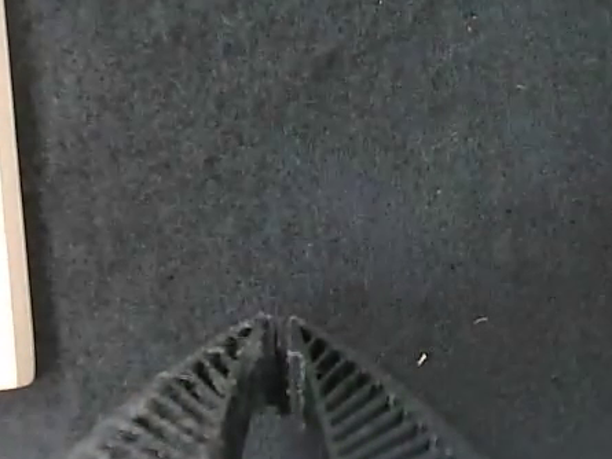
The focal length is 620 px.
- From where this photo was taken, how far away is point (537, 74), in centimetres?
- 13.9 centimetres
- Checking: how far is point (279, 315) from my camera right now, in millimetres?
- 135 millimetres
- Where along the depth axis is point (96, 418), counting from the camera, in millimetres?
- 134 millimetres
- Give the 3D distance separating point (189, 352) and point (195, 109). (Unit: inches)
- 2.1 inches
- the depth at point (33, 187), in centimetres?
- 14.0 centimetres
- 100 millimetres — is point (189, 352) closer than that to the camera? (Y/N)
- N
